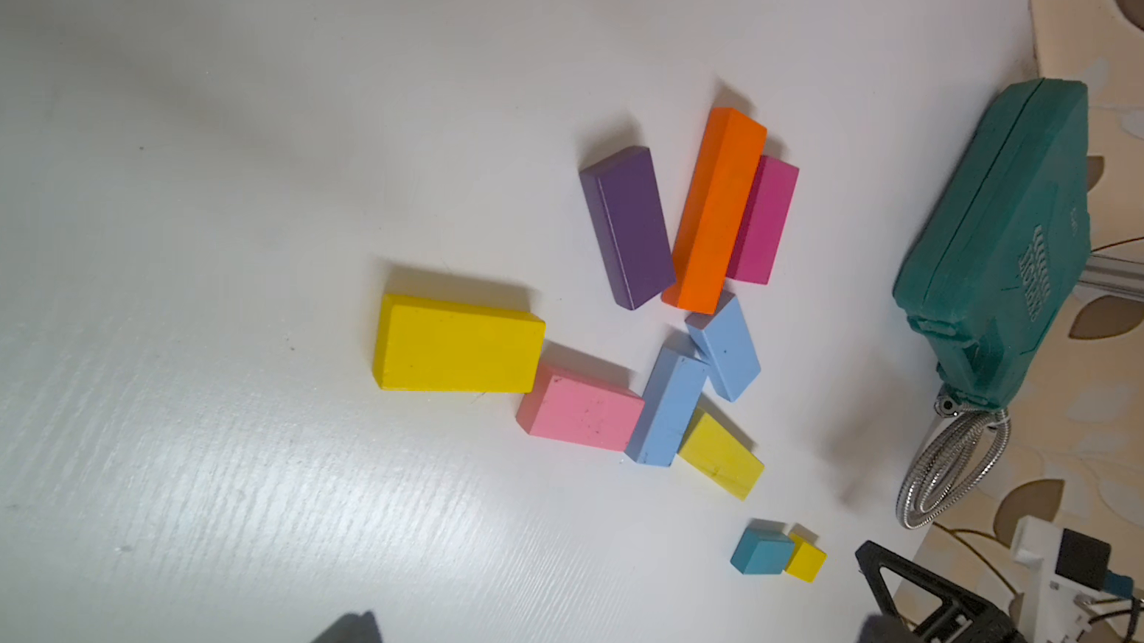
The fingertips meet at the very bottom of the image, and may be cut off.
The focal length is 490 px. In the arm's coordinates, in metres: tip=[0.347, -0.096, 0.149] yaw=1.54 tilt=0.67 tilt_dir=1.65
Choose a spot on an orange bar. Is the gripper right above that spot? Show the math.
Orange bar: pixel (735, 137)
Where the gripper would land: (407, 387)
Offset right in the picture ≈ 0.155 m
Offset up in the picture ≈ 0.083 m
Picture right, in the arm's axes = (cos(yaw), sin(yaw)) = (cos(1.54), sin(1.54)) = (0.031, 1.000)
Picture up, in the arm's axes = (-sin(yaw), cos(yaw)) = (-1.000, 0.031)
Move = offset right · picture right + offset up · picture up = 0.155 · (0.031, 1.000) + 0.083 · (-1.000, 0.031) = (-0.078, 0.158) m
New position = tip + move = (0.347, -0.096) + (-0.078, 0.158) = (0.269, 0.062) m
Distance to move = √((-0.078)² + 0.158²) = 0.176 m
Lined up (within 0.02 m)? 0.176 ≥ 0.02, so no
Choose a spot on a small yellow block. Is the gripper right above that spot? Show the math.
Small yellow block: pixel (445, 346)
Where the gripper would land: (407, 387)
Offset right in the picture ≈ 0.011 m
Offset up in the picture ≈ 0.017 m
Picture right, in the arm's axes = (cos(yaw), sin(yaw)) = (cos(1.54), sin(1.54)) = (0.031, 1.000)
Picture up, in the arm's axes = (-sin(yaw), cos(yaw)) = (-1.000, 0.031)
Move = offset right · picture right + offset up · picture up = 0.011 · (0.031, 1.000) + 0.017 · (-1.000, 0.031) = (-0.017, 0.012) m
New position = tip + move = (0.347, -0.096) + (-0.017, 0.012) = (0.330, -0.084) m
Distance to move = √((-0.017)² + 0.012²) = 0.021 m
Lined up (within 0.02 m)? 0.021 ≥ 0.02, so no
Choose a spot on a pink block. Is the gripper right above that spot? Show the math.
Pink block: pixel (769, 202)
Where the gripper would land: (407, 387)
Offset right in the picture ≈ 0.183 m
Offset up in the picture ≈ 0.054 m
Picture right, in the arm's axes = (cos(yaw), sin(yaw)) = (cos(1.54), sin(1.54)) = (0.031, 1.000)
Picture up, in the arm's axes = (-sin(yaw), cos(yaw)) = (-1.000, 0.031)
Move = offset right · picture right + offset up · picture up = 0.183 · (0.031, 1.000) + 0.054 · (-1.000, 0.031) = (-0.048, 0.185) m
New position = tip + move = (0.347, -0.096) + (-0.048, 0.185) = (0.299, 0.089) m
Distance to move = √((-0.048)² + 0.185²) = 0.191 m
Lined up (within 0.02 m)? 0.191 ≥ 0.02, so no
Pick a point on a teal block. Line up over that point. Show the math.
Teal block: pixel (764, 549)
Where the gripper would land: (407, 387)
Offset right in the picture ≈ 0.229 m
Offset up in the picture ≈ -0.191 m
Picture right, in the arm's axes = (cos(yaw), sin(yaw)) = (cos(1.54), sin(1.54)) = (0.031, 1.000)
Picture up, in the arm's axes = (-sin(yaw), cos(yaw)) = (-1.000, 0.031)
Move = offset right · picture right + offset up · picture up = 0.229 · (0.031, 1.000) + (-0.191) · (-1.000, 0.031) = (0.198, 0.223) m
New position = tip + move = (0.347, -0.096) + (0.198, 0.223) = (0.545, 0.127) m
Distance to move = √(0.198² + 0.223²) = 0.298 m
Lined up to begin with (within 0.02 m)? 0.298 ≥ 0.02, so no
